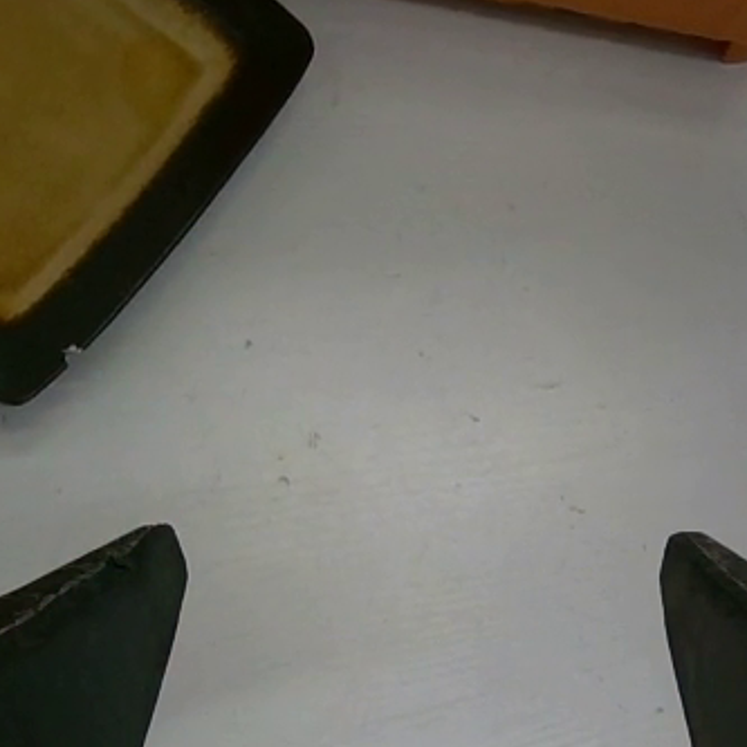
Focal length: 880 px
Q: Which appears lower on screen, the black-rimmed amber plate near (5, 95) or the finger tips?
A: The finger tips.
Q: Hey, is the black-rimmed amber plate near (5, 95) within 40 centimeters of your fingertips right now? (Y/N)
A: Y.
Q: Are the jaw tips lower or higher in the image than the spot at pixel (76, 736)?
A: Higher.
